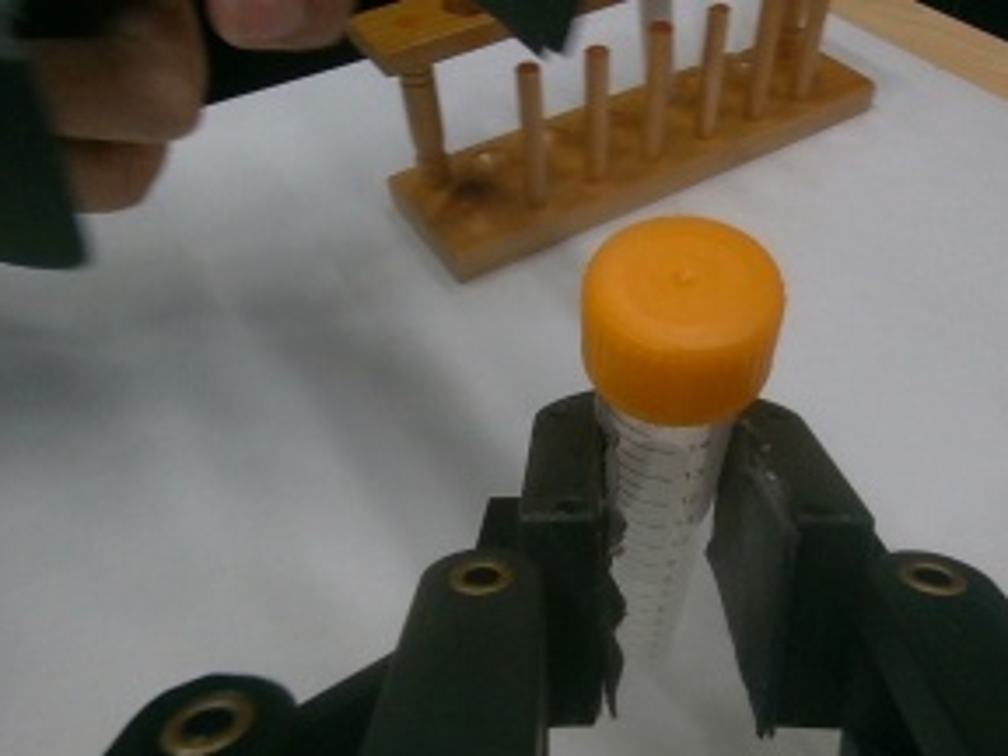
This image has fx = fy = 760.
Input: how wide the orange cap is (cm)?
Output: 1.6cm
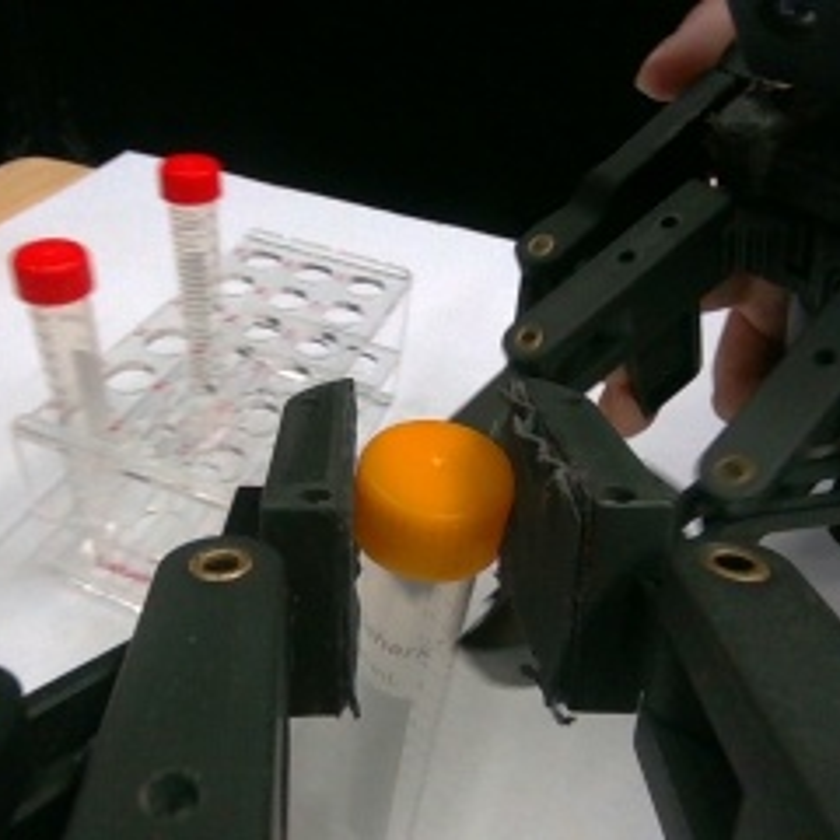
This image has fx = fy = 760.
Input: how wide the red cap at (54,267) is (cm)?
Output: 1.9cm
